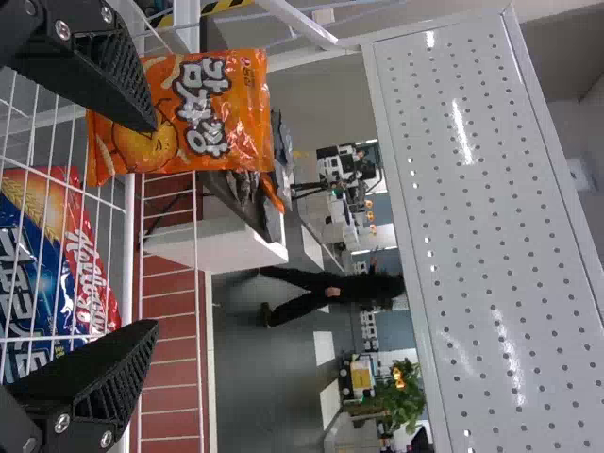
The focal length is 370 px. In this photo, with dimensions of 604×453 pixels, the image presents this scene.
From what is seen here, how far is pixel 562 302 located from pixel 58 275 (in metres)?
0.521

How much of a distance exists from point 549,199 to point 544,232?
0.038 m

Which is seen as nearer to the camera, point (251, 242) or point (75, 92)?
point (75, 92)

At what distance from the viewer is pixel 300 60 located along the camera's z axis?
512 millimetres

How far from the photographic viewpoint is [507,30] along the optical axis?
18.01 inches

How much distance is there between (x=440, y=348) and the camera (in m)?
0.375

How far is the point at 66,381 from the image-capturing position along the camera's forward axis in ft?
0.357

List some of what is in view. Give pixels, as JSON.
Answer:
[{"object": "leafy plant", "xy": [401, 405]}]

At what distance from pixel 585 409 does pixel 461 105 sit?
33.7cm

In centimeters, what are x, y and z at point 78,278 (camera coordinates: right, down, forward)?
(-25.6, 6.2, 41.5)

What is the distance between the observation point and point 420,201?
0.420 m

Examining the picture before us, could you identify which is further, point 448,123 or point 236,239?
point 236,239

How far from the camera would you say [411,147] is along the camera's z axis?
43.8cm

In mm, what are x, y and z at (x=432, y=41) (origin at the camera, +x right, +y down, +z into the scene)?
(161, -234, 471)

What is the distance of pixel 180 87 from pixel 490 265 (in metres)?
0.401

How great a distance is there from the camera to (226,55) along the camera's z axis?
461 mm

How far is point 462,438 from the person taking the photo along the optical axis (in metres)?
0.349
